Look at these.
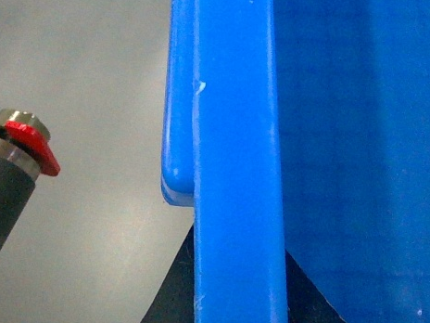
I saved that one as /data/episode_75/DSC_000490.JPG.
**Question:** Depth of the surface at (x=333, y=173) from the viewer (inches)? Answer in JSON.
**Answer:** {"answer_in": 9.1}

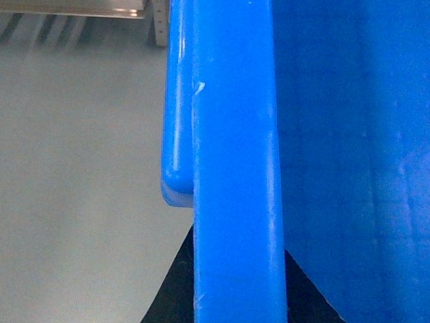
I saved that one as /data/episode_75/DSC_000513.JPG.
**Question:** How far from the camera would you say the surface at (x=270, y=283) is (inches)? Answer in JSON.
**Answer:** {"answer_in": 2.6}

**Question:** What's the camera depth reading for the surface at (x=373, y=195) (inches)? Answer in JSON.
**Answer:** {"answer_in": 8.9}

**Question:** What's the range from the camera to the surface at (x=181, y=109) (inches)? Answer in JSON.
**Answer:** {"answer_in": 3.1}

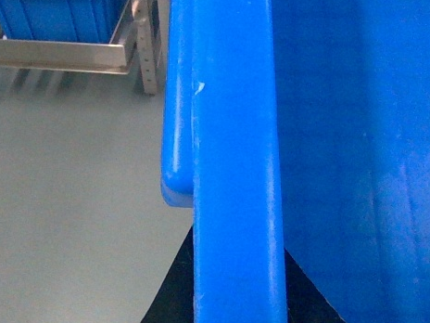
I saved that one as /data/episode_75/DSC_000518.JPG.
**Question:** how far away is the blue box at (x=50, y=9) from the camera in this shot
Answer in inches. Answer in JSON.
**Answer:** {"answer_in": 38.2}

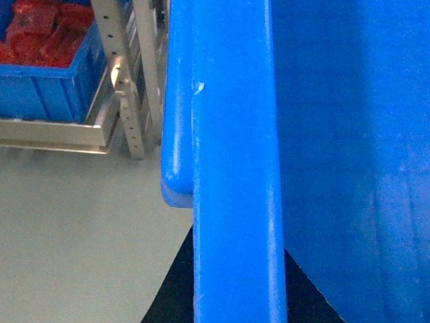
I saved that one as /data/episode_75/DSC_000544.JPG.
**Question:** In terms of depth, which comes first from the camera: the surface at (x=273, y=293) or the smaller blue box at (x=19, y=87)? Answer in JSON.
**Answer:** {"answer": "surface at (x=273, y=293)"}

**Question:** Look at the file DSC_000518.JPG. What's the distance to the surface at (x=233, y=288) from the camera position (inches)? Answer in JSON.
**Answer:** {"answer_in": 2.4}

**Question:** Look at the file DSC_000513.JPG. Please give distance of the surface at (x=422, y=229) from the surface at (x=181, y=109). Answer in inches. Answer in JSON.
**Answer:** {"answer_in": 7.9}

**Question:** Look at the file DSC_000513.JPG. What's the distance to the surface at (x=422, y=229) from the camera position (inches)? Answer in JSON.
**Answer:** {"answer_in": 8.9}

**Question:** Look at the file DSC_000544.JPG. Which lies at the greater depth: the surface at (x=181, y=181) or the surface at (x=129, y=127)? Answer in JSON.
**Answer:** {"answer": "surface at (x=129, y=127)"}

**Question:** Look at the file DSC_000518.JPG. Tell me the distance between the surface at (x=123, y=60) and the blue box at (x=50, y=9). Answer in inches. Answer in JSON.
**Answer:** {"answer_in": 9.2}

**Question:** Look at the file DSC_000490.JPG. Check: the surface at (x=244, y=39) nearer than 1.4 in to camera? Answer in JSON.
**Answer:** {"answer": false}

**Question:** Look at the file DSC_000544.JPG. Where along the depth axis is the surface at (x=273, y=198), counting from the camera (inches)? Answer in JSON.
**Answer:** {"answer_in": 2.6}

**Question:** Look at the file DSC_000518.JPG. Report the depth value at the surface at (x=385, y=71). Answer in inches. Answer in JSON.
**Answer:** {"answer_in": 9.7}

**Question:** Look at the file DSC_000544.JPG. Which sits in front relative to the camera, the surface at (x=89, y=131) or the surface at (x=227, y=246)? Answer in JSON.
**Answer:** {"answer": "surface at (x=227, y=246)"}

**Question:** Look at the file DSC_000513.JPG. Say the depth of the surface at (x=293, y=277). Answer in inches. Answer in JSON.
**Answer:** {"answer_in": 2.9}

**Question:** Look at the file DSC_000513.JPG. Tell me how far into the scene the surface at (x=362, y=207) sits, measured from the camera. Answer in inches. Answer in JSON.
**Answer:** {"answer_in": 8.8}

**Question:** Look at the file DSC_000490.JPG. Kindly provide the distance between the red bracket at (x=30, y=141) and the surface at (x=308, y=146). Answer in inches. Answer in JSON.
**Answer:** {"answer_in": 12.3}

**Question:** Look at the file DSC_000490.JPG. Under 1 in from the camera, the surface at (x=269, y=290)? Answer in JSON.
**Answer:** {"answer": false}

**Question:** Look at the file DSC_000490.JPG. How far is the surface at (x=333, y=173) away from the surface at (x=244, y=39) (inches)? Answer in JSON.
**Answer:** {"answer_in": 7.0}

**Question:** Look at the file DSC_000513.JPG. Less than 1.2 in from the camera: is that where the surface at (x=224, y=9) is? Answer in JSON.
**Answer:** {"answer": false}

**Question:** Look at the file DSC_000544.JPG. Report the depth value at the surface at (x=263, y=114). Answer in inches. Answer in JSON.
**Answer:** {"answer_in": 2.7}

